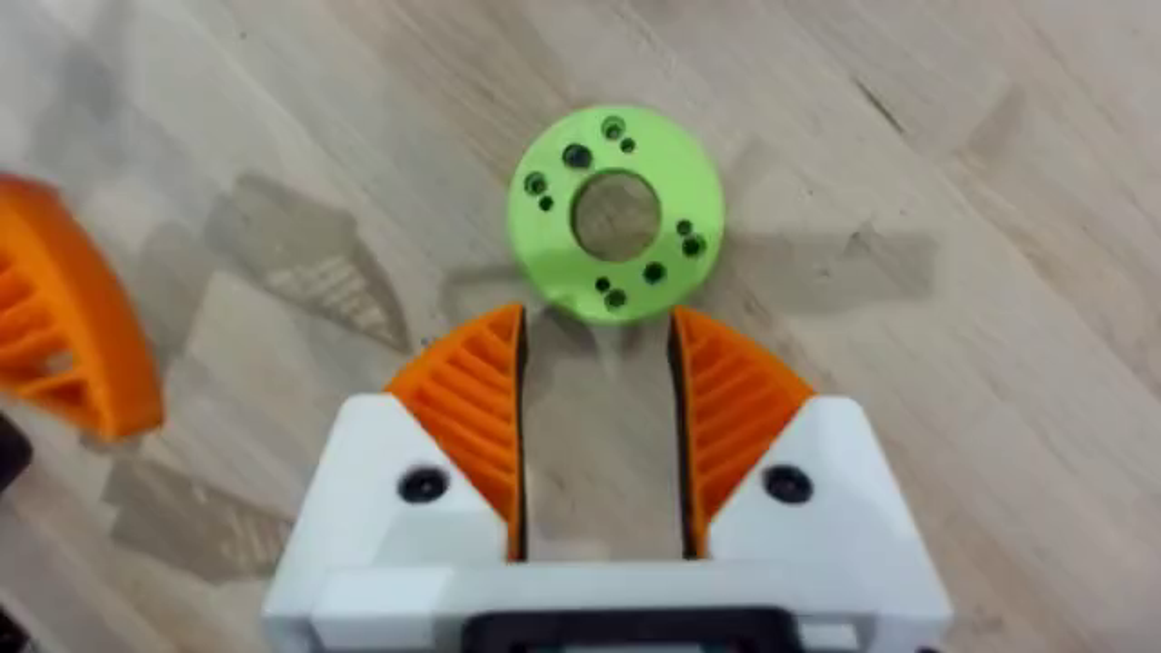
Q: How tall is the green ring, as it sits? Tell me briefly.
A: It's 20 millimeters tall.
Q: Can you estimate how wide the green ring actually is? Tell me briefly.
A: Somewhere near 87 millimeters.
